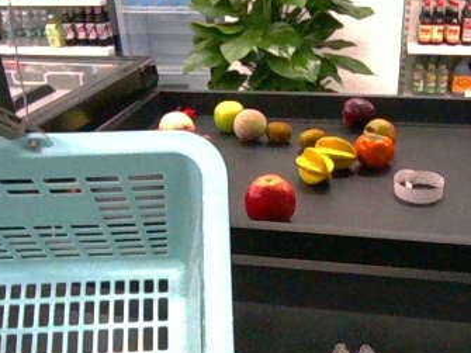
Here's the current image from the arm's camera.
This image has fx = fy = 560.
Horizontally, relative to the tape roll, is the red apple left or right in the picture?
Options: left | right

left

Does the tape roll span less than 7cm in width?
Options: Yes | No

No

